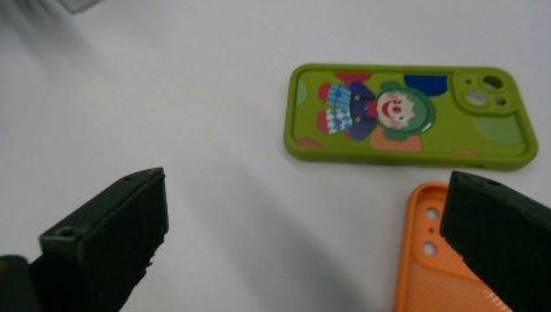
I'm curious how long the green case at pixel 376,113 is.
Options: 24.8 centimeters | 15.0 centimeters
15.0 centimeters
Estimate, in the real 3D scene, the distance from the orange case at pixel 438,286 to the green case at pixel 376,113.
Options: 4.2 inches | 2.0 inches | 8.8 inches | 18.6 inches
4.2 inches
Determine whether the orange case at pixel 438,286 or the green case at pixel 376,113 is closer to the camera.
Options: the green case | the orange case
the orange case
